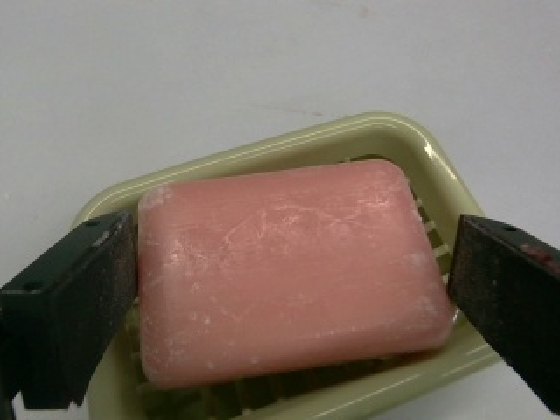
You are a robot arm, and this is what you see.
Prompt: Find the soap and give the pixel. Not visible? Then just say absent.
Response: <291, 266>

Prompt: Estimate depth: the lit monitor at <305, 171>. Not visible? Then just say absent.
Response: absent

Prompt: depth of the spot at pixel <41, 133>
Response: 15.9 cm

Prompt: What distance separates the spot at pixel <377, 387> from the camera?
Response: 9.7 cm

